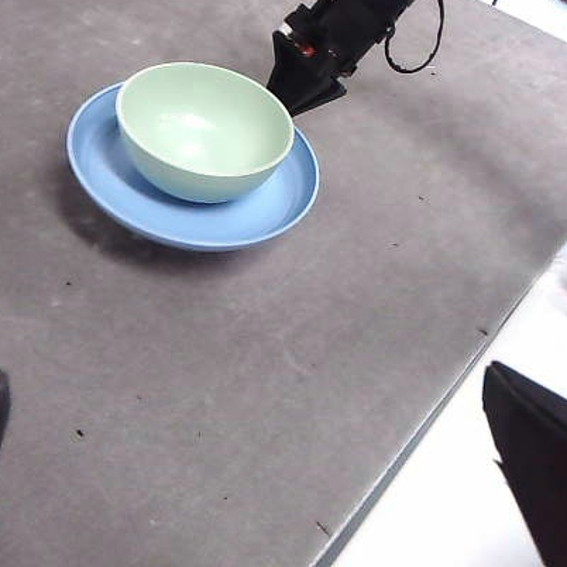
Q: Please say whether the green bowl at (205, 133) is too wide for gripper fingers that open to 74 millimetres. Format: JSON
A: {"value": true}
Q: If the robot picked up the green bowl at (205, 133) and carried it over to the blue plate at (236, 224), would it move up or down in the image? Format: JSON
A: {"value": "down"}
